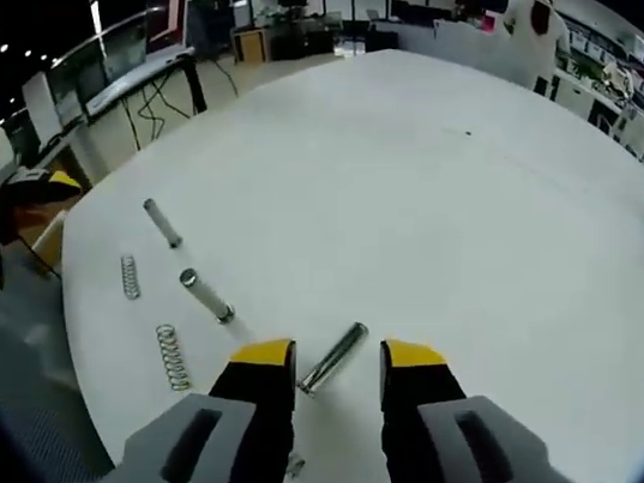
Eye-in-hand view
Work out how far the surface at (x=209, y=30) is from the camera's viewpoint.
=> around 320.0 centimeters
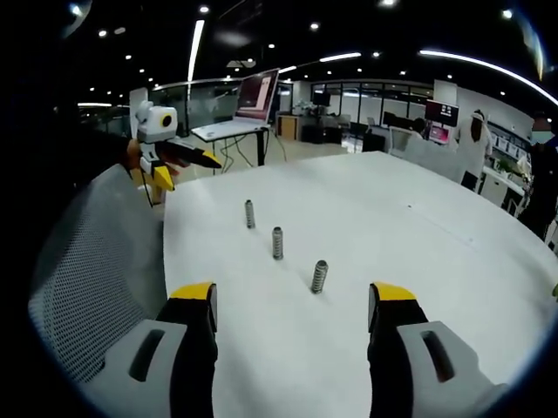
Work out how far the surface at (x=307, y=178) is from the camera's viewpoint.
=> around 61.1 centimeters
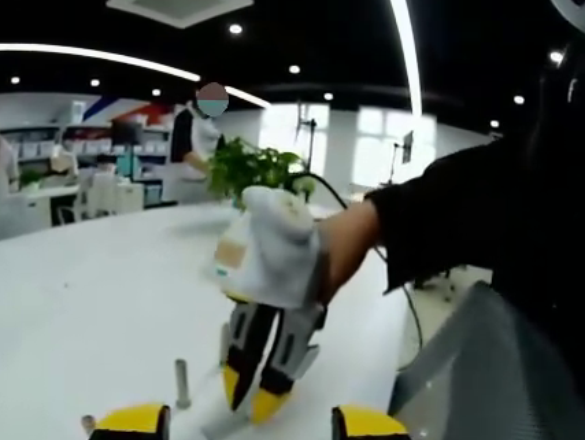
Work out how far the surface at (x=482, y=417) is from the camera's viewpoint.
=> around 15.7 centimeters
